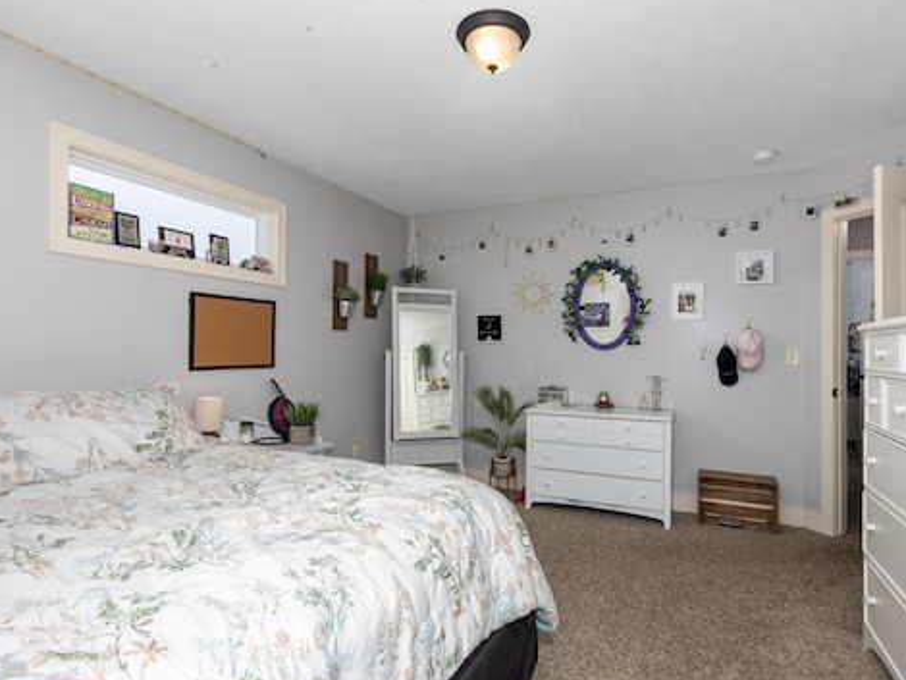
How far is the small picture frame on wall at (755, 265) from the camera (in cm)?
389.8
